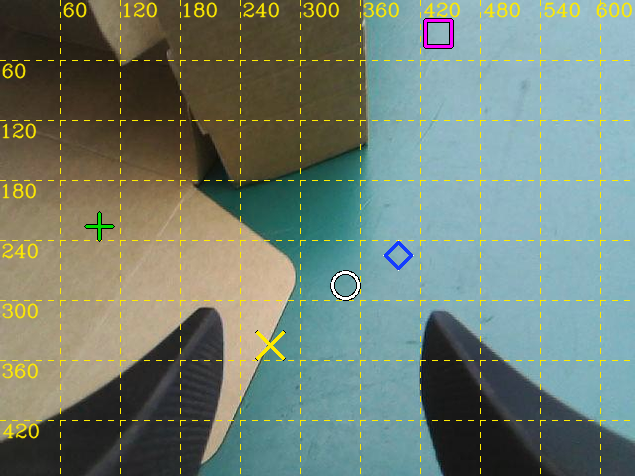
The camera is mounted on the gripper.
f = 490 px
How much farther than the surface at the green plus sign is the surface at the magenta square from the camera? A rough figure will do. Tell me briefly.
Approximately 8 cm.
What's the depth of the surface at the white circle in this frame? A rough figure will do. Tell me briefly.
Close to 29 cm.
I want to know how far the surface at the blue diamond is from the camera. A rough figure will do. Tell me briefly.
About 30 cm from the camera.
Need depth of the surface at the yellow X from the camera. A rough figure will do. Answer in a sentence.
That's 28 cm.
